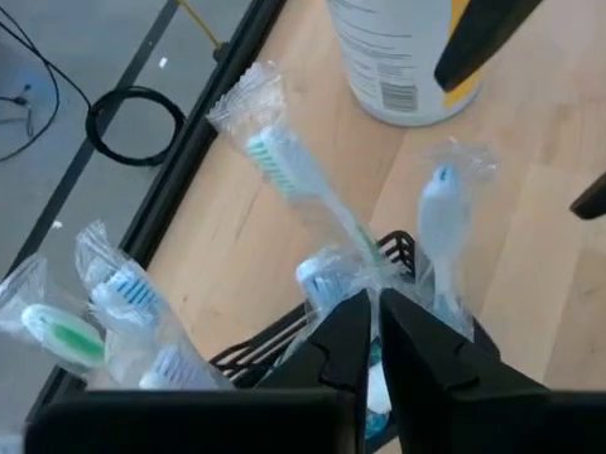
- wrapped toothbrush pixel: (304, 201)
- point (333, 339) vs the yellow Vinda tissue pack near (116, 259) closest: no yellow Vinda tissue pack in view
